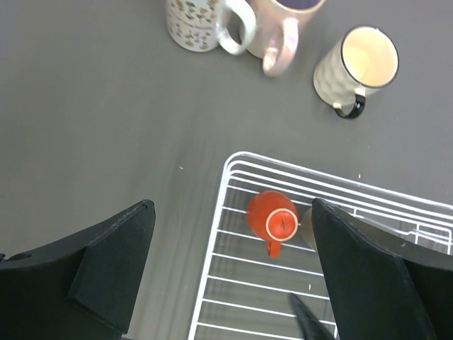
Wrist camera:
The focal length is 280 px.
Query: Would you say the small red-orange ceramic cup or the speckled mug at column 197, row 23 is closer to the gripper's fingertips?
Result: the small red-orange ceramic cup
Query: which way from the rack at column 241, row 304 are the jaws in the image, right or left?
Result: left
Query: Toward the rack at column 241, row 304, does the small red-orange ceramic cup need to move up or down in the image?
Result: down
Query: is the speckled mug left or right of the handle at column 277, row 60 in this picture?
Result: left
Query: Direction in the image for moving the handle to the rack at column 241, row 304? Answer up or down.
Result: down
